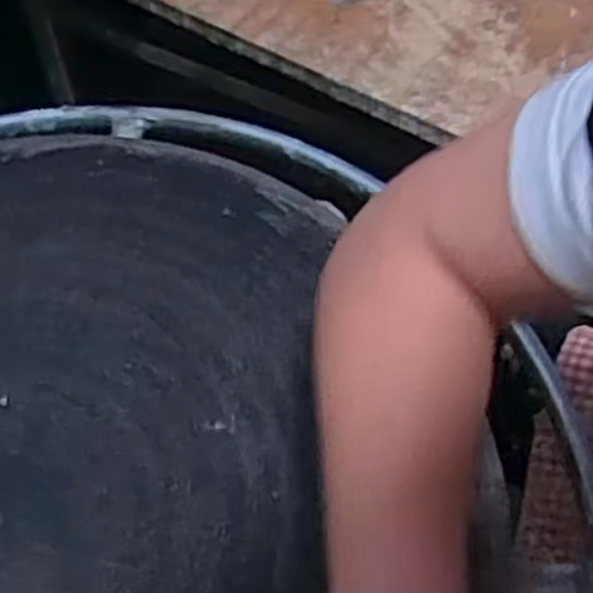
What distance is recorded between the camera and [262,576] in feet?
1.547

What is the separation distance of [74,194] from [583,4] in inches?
17.64

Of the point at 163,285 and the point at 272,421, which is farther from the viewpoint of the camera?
the point at 163,285

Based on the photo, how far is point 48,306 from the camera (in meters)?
0.572

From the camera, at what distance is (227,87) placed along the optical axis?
101.1 centimetres

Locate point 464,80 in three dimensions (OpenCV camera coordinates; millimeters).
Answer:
(133, -170, 691)

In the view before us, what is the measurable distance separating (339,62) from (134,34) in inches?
16.35

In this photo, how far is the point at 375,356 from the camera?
371 millimetres

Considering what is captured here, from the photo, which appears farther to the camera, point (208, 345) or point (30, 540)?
point (208, 345)

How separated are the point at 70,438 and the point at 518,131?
32.5 cm

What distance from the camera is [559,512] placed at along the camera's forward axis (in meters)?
0.604

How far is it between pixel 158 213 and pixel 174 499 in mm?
214

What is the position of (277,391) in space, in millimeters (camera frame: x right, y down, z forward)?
(-12, 59, 524)

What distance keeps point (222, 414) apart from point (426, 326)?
196 millimetres

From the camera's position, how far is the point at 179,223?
23.84 inches

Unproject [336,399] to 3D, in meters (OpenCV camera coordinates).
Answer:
(0.018, 0.046, 0.375)

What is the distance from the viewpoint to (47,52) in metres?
1.111

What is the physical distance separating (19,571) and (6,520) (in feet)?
0.106

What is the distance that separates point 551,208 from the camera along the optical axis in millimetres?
317

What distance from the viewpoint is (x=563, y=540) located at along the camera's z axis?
0.599 meters
